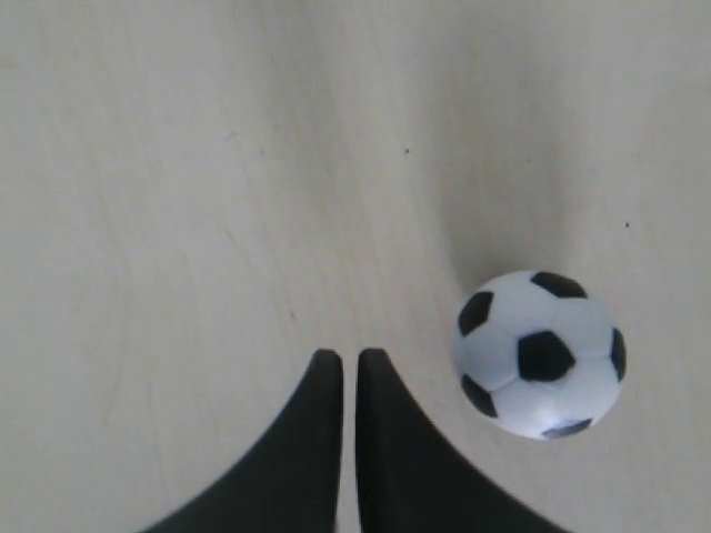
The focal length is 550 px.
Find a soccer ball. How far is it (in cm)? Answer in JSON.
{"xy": [541, 360], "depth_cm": 10.2}
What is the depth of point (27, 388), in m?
0.155
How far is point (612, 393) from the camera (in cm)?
10.4
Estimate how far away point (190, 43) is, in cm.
13.7
